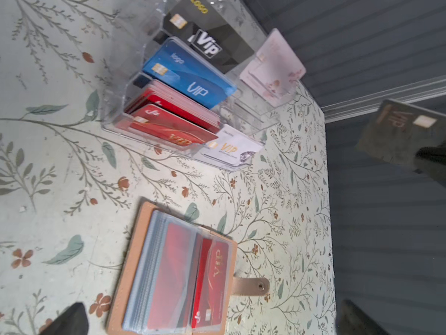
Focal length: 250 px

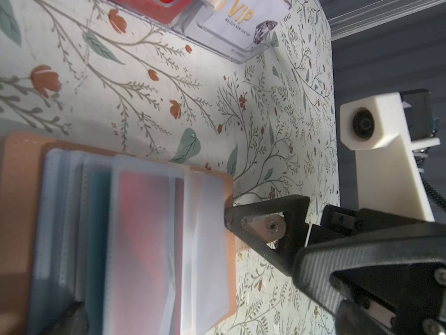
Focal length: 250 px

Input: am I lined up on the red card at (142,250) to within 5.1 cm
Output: Yes.
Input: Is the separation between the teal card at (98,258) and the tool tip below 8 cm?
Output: Yes.
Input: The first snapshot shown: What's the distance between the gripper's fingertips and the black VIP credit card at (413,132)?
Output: Around 18.1 cm.
